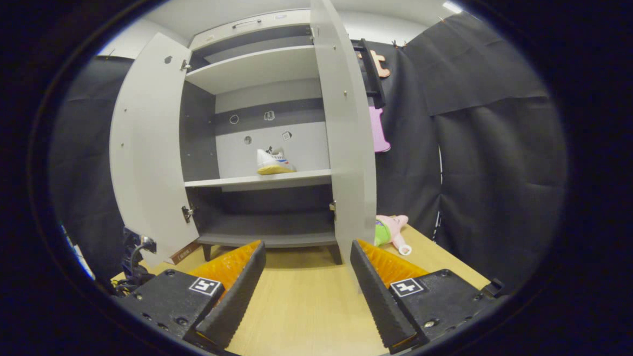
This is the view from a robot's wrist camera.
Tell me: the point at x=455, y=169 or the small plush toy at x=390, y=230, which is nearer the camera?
the small plush toy at x=390, y=230
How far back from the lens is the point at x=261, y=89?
about 667 mm
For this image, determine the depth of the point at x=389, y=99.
about 930 mm
